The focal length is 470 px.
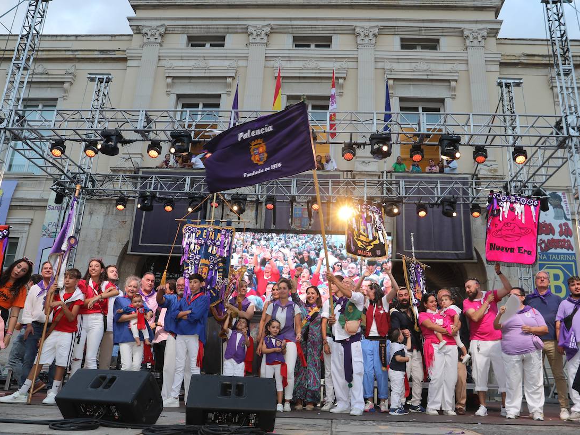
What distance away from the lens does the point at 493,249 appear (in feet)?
26.7

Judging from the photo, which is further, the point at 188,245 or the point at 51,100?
the point at 51,100

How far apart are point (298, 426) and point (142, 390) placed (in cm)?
157

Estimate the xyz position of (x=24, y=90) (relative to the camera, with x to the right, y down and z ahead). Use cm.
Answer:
(-550, -264, 1018)

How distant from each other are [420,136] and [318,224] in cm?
401

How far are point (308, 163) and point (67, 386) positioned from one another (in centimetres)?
350

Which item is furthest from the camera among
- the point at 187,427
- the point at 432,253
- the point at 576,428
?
the point at 432,253

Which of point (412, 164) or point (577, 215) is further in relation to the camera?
point (412, 164)

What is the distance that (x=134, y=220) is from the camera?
45.1 feet

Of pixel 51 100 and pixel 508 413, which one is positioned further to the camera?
pixel 51 100

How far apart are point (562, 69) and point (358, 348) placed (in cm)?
749

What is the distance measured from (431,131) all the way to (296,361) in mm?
7017

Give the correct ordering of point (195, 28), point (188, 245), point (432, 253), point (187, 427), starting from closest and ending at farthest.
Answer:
point (187, 427) < point (188, 245) < point (432, 253) < point (195, 28)

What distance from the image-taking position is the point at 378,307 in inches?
255

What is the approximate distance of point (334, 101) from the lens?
11618mm

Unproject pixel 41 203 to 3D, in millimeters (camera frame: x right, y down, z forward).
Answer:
(-7507, -410, 14821)

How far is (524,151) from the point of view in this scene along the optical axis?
9.63m

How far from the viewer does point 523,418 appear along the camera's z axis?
18.5 ft

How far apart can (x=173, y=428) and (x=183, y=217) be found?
1041cm

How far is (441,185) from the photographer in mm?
12863

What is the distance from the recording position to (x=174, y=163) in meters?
14.4

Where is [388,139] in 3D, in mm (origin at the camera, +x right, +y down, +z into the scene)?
(1987, -1582, 9456)

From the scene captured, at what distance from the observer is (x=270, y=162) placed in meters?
6.34
